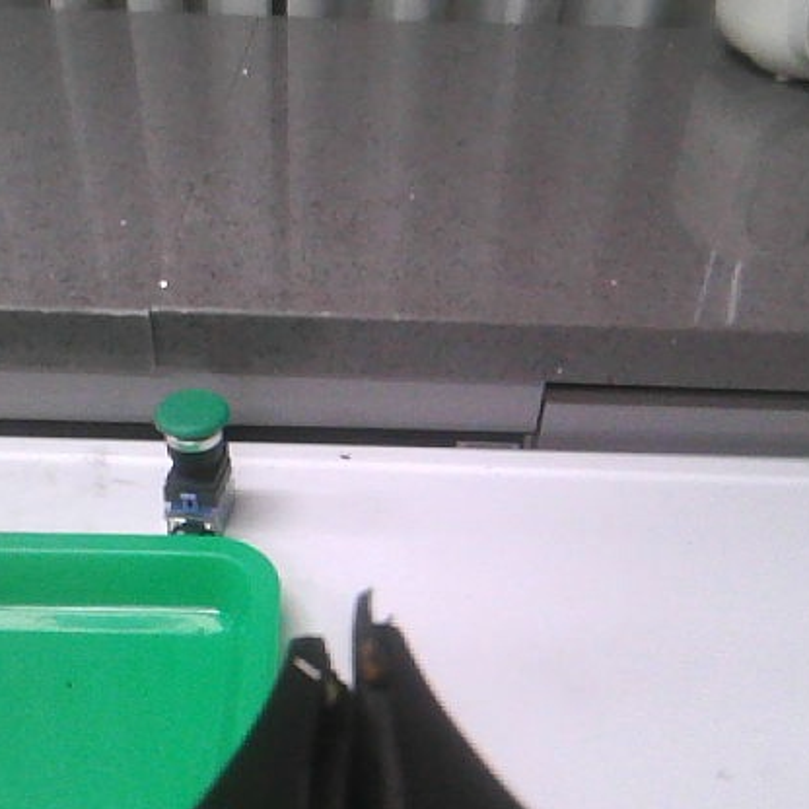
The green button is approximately 0.036 m in width.
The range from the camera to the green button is 0.484 m.
